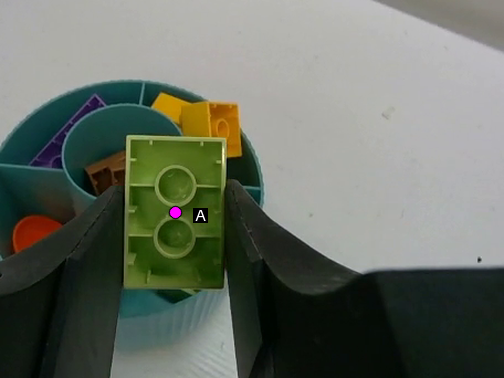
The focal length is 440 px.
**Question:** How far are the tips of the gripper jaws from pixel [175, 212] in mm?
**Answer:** about 14 mm

